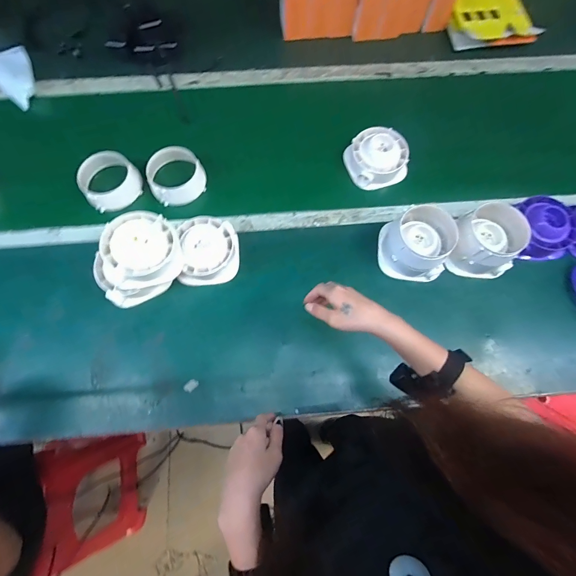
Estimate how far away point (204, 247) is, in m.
0.627
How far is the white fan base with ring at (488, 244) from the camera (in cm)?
65.1
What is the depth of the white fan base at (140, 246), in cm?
60.0
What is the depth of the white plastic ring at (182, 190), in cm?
71.5
